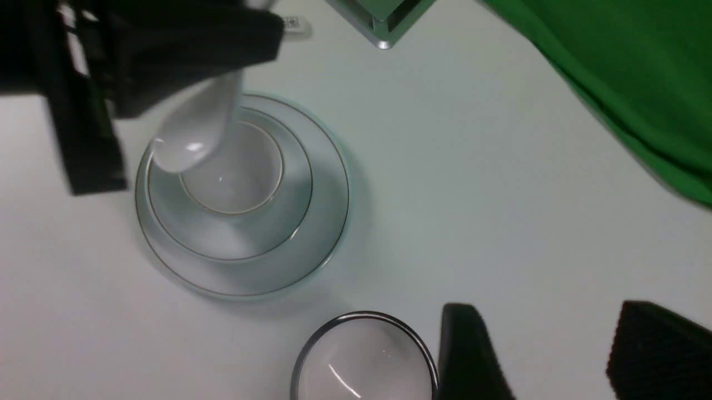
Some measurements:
From the viewpoint of this photo, the point at (195,174) is 15in away.
From the viewpoint of this photo, the point at (277,211) is 16in away.
From the viewpoint of this photo, the point at (297,185) is 16in away.
From the viewpoint of this photo, the point at (103,79) is 8in away.
